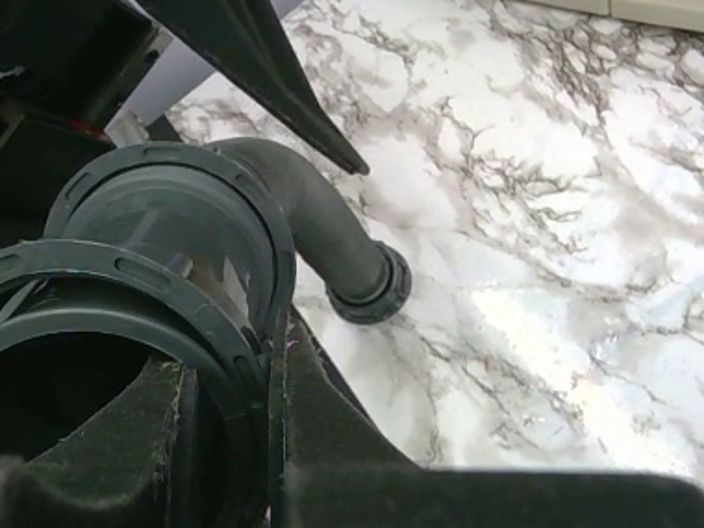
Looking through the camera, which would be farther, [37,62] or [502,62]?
[502,62]

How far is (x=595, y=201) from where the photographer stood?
56.5 centimetres

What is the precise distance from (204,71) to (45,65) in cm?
64.5

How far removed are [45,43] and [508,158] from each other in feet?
1.52

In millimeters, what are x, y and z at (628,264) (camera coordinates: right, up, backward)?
(193, 0, -533)

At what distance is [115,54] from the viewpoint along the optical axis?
9.69 inches

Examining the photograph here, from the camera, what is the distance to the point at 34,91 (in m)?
0.23

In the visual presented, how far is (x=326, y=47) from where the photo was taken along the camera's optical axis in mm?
756

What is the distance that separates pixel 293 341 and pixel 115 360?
0.111 ft

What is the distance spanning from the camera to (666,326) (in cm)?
50.3

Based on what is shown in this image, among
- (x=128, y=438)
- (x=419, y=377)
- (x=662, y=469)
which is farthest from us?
(x=419, y=377)

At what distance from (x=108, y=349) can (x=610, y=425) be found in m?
0.42

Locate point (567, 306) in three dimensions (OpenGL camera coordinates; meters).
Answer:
(0.151, -0.030, -0.533)

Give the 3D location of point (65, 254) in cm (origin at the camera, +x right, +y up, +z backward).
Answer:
(-4.6, 0.1, -11.4)

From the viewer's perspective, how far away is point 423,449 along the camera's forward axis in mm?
521

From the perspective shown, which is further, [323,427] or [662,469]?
[662,469]

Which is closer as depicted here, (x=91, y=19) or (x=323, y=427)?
(x=323, y=427)

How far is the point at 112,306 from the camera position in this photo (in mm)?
112

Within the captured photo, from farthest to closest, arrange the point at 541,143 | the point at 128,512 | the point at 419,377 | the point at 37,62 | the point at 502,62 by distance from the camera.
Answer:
1. the point at 502,62
2. the point at 541,143
3. the point at 419,377
4. the point at 37,62
5. the point at 128,512

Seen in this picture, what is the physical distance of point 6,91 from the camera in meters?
0.22

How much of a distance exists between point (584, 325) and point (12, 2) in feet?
1.43

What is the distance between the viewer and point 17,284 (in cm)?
11.4
